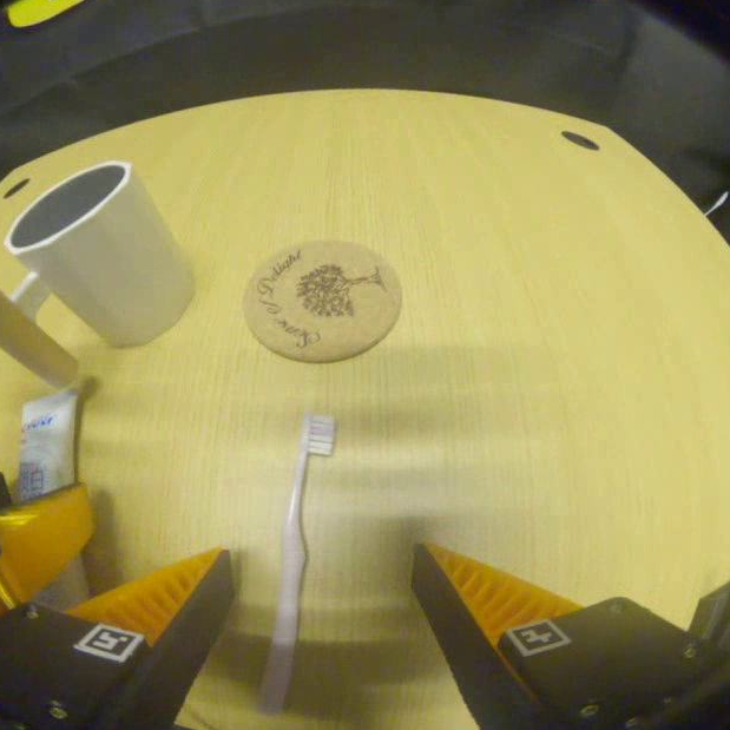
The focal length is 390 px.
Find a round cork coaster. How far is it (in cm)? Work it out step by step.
Pixel: (326, 287)
Edge pixels: (243, 301), (400, 301)
Span in pixels = 400 − 243 = 157 px
Physical span ≈ 8.6 cm
Distance from the camera = focal length × physical span / span in pixels = 390 × 8.6 / 157 = 21.4 cm
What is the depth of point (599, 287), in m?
0.201
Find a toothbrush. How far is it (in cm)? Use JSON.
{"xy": [315, 442], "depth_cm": 17.4}
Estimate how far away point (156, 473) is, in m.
0.176
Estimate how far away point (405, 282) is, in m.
0.208
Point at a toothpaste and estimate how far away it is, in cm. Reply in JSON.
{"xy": [47, 419], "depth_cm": 18.5}
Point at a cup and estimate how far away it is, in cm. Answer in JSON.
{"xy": [90, 236], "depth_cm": 12.5}
